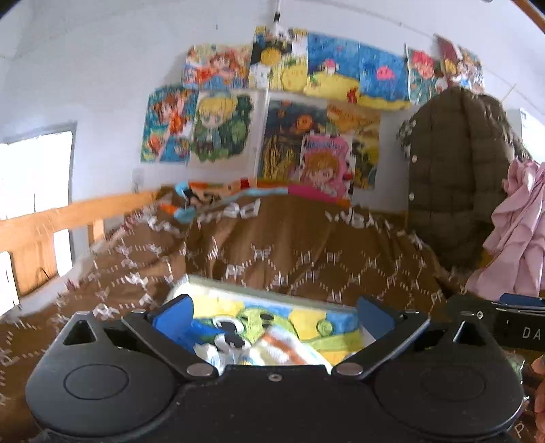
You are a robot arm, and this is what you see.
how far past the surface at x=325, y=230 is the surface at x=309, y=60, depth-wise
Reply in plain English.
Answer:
My estimate is 12.9 inches.
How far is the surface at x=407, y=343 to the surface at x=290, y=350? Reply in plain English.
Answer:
Close to 8.7 inches.
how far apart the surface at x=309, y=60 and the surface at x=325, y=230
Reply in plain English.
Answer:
Somewhere around 33.4 inches.
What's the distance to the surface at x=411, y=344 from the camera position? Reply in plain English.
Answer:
I'd say 2.8 inches.
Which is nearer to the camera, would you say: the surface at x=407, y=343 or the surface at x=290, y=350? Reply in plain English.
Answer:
The surface at x=407, y=343, I think.
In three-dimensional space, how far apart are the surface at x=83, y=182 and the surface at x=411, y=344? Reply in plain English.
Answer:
Roughly 57.2 inches in a straight line.
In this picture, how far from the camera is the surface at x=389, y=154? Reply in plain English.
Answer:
It's roughly 41.2 inches from the lens.
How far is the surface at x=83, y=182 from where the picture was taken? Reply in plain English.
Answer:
Roughly 40.6 inches.
